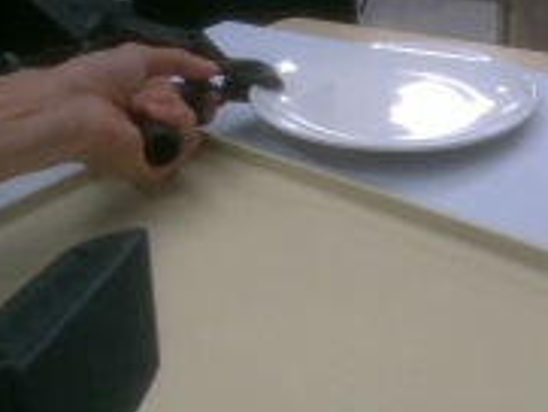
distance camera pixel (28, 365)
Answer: 2.6 in
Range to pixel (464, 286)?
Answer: 12.0 in
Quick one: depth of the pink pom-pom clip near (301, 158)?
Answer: Not visible
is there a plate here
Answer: Yep
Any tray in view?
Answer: Yep
